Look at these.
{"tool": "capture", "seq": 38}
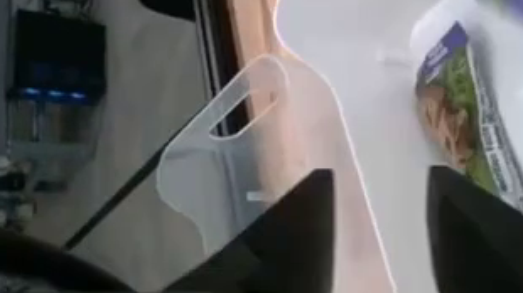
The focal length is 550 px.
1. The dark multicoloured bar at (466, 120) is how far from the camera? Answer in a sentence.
Looking through the camera, the dark multicoloured bar at (466, 120) is about 22.6 cm away.
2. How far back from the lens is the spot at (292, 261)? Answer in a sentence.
The spot at (292, 261) is at a depth of 6.9 cm.
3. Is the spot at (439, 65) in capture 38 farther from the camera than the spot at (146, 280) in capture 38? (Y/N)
N
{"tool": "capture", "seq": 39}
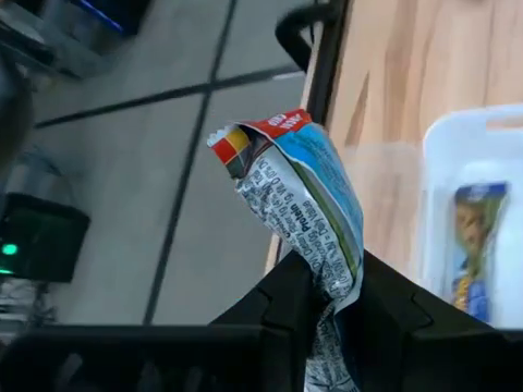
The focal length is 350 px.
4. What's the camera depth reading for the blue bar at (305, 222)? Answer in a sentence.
In this image, the depth of the blue bar at (305, 222) is roughly 8.4 cm.
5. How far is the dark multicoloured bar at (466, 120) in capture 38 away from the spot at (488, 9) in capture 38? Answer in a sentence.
distance from the dark multicoloured bar at (466, 120) in capture 38 to the spot at (488, 9) in capture 38 is roughly 5.1 cm
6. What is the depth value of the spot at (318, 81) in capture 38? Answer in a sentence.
The depth of the spot at (318, 81) in capture 38 is 26.8 cm.
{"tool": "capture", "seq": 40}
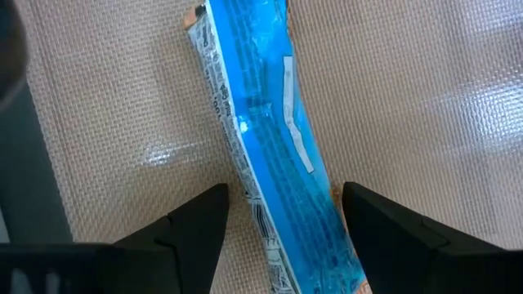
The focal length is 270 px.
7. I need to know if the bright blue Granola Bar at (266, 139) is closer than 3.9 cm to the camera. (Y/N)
N
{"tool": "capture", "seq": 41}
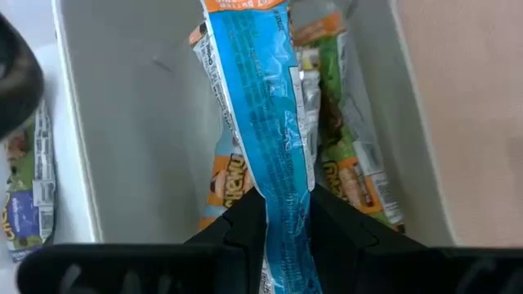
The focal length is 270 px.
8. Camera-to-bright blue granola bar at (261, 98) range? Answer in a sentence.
Measured from the camera, the bright blue granola bar at (261, 98) is 8.9 cm away.
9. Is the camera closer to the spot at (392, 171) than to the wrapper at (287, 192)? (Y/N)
N
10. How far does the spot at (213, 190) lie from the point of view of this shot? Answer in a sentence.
Seen from the camera, the spot at (213, 190) lies at a depth of 15.2 cm.
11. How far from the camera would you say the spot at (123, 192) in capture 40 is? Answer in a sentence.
The spot at (123, 192) in capture 40 lies at roughly 11.0 cm from the camera.
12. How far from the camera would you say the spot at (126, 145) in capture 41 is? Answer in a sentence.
From where the picture was taken, the spot at (126, 145) in capture 41 is about 12.6 cm away.
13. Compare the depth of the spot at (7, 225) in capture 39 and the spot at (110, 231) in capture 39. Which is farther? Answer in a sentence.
For the spot at (7, 225) in capture 39 versus the spot at (110, 231) in capture 39, the deeper object is the spot at (110, 231) in capture 39.
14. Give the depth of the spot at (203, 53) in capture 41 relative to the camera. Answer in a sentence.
The distance between the lens and the spot at (203, 53) in capture 41 is 9.8 cm.
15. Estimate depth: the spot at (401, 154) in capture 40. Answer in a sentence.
The distance between the camera and the spot at (401, 154) in capture 40 comes out to 11.3 cm.
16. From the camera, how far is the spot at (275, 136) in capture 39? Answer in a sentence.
The depth at the spot at (275, 136) in capture 39 is 8.5 cm.
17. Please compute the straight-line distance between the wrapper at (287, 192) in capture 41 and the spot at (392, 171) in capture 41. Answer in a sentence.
The distance separating the wrapper at (287, 192) in capture 41 and the spot at (392, 171) in capture 41 is roughly 8.4 cm.
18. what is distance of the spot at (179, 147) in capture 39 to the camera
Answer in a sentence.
Along the camera's viewing axis, the spot at (179, 147) in capture 39 is 203.7 cm out.
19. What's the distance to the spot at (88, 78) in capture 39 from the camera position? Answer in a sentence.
The spot at (88, 78) in capture 39 appears at a camera distance of 316.1 cm.
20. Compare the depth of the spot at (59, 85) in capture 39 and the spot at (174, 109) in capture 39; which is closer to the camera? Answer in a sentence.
From the camera's viewpoint, the closer of the spot at (59, 85) in capture 39 and the spot at (174, 109) in capture 39 is the spot at (174, 109) in capture 39.
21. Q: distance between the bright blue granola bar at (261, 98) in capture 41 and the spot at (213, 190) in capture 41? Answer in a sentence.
The distance from the bright blue granola bar at (261, 98) in capture 41 to the spot at (213, 190) in capture 41 is 8.0 cm.
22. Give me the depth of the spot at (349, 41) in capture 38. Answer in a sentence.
The spot at (349, 41) in capture 38 lies at roughly 25.1 cm from the camera.
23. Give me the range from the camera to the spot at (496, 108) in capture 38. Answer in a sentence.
From the lens, the spot at (496, 108) in capture 38 is about 22.4 cm away.
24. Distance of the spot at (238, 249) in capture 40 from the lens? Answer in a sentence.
The depth at the spot at (238, 249) in capture 40 is 11.1 cm.
